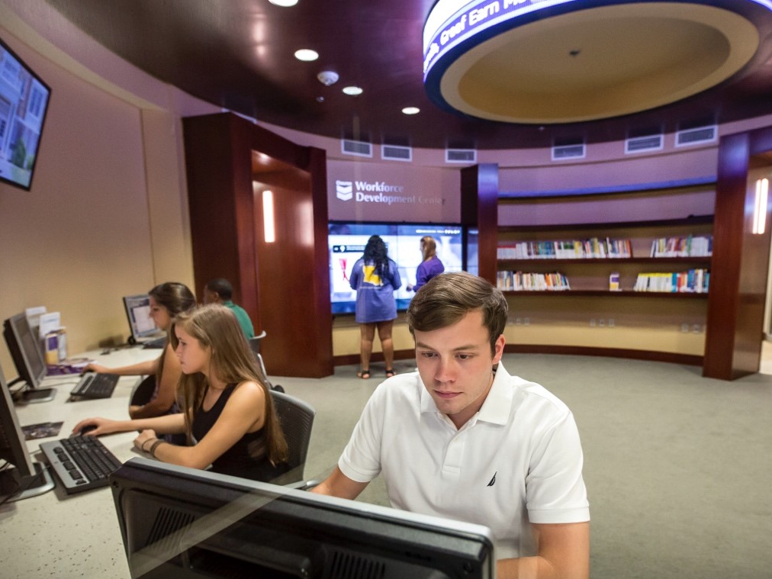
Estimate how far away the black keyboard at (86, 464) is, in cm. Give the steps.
Endpoints: (52, 472), (114, 455)
Physical size: about 19.2 cm
Size in pixels = sqrt((114 - 52)^2 + (472 - 455)^2) = 64 px
Focal length: about 480 px
Distance = focal length * physical size / size in pixels = 480 * 19.2 / 64 = 144.0 cm
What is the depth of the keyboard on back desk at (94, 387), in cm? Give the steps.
Endpoints: (70, 399), (119, 377)
Physical size: about 25.2 cm
Size in pixels = sqrt((119 - 70)^2 + (399 - 377)^2) = 54 px
Distance = focal length * physical size / size in pixels = 480 * 25.2 / 54 = 224.0 cm
